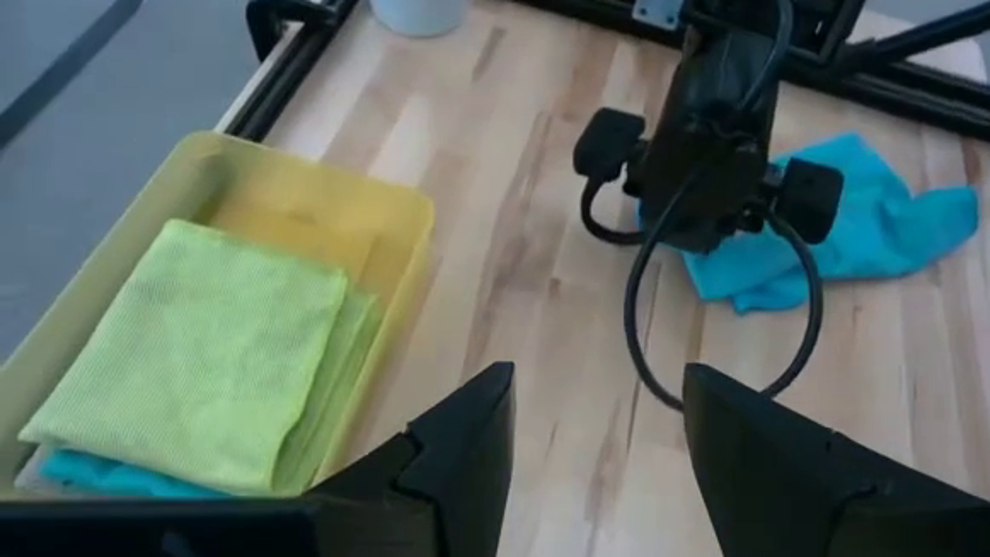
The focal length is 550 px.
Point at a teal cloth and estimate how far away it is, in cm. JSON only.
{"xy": [89, 472], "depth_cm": 30.6}
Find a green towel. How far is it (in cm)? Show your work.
Pixel: (179, 396)
Edge pixels: (157, 469), (219, 232)
Span in the image = √((219 - 157)² + (469 - 232)²) = 245 px
Physical span ≈ 14.6 cm
Distance from the camera = focal length · physical span / span in the image = 550 · 14.6 / 245 = 32.8 cm
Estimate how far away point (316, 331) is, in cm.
34.7
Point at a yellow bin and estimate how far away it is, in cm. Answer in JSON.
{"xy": [300, 206], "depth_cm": 43.8}
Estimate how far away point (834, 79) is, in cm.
60.3
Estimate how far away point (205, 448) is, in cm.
30.7
